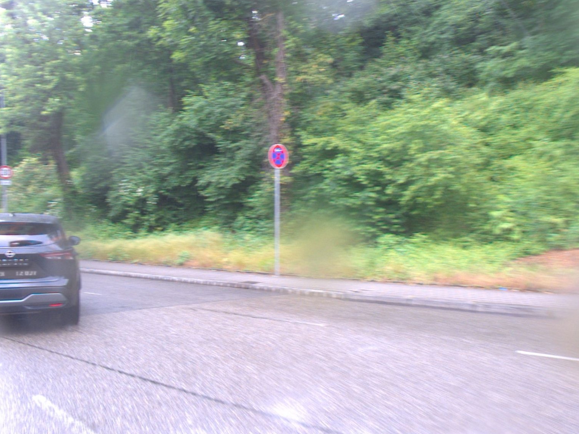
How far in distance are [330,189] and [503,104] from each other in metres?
7.60

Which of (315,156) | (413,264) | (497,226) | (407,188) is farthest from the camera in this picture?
(315,156)

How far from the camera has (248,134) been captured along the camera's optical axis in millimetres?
23166

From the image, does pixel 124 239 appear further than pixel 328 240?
Yes

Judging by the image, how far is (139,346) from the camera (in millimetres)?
7587

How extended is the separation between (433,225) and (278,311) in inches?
363

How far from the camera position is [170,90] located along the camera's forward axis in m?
34.6

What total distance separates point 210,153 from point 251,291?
12.9 m

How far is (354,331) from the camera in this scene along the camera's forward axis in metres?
8.54

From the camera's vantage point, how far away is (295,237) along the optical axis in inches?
808

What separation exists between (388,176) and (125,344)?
10.2m

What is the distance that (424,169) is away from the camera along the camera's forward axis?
15489 mm

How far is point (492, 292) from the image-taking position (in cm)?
1159

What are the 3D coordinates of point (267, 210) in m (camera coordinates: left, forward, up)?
(0.77, 21.41, 0.22)

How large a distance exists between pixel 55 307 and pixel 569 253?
35.1 ft

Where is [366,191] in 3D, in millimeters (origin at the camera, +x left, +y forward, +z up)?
(-2210, 17691, 716)

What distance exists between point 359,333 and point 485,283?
4.92 m

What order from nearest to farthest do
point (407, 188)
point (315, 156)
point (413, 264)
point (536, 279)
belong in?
point (536, 279) → point (413, 264) → point (407, 188) → point (315, 156)

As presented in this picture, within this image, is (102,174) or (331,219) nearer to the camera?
(331,219)

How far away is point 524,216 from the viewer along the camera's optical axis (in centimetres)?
1531

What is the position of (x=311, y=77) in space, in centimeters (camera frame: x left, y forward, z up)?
(-70, 1932, 417)

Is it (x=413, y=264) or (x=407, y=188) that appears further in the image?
(x=407, y=188)

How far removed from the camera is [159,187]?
25.7m
